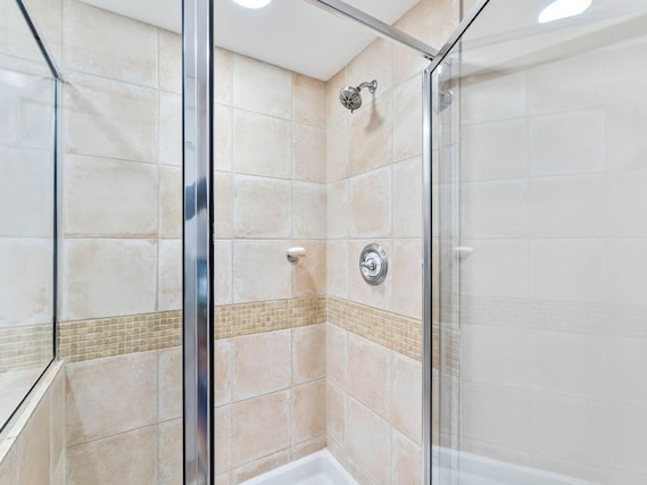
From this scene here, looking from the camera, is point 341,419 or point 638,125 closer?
point 638,125

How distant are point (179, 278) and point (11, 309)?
400 millimetres

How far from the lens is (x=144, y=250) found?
98 centimetres

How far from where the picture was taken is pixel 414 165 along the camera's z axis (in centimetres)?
107

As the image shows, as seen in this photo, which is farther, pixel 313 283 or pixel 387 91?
pixel 313 283

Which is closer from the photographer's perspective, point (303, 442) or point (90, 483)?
point (90, 483)

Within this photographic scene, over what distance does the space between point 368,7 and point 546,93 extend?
84 cm

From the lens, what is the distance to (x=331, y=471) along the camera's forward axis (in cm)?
143

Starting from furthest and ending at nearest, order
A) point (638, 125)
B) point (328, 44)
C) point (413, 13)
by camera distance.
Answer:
point (328, 44) > point (413, 13) > point (638, 125)

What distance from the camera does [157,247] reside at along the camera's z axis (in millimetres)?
950

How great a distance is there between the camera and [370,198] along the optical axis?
127 cm

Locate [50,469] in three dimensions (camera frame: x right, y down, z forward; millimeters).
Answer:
(-805, 672, 827)

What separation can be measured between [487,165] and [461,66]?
326mm

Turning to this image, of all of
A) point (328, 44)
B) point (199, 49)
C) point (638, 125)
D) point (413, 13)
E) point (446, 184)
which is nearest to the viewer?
point (638, 125)

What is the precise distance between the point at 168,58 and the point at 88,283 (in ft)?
2.55

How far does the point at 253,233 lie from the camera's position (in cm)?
132

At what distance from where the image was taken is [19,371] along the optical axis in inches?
27.6

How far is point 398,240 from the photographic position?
1133mm

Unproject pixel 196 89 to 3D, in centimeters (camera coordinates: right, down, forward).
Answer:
(-25, -30, 54)

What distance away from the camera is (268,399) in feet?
4.45

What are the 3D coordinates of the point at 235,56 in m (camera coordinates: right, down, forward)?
(-0.39, -0.84, 1.27)

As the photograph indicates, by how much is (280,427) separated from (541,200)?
1.45 metres

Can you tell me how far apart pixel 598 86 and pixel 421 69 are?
2.30 ft
